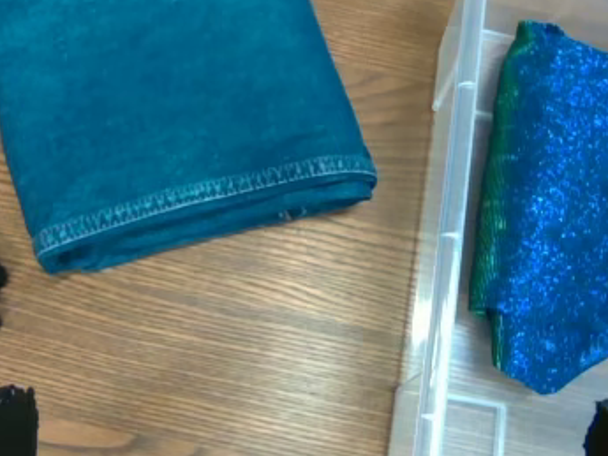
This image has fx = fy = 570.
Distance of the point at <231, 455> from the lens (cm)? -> Roughly 35.0cm
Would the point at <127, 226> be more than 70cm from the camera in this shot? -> No
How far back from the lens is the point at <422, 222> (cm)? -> Roughly 40.3cm
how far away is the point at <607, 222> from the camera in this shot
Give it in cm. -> Roughly 36.8cm
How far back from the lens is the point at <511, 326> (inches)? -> Roughly 13.5in
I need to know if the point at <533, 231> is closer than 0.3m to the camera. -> No
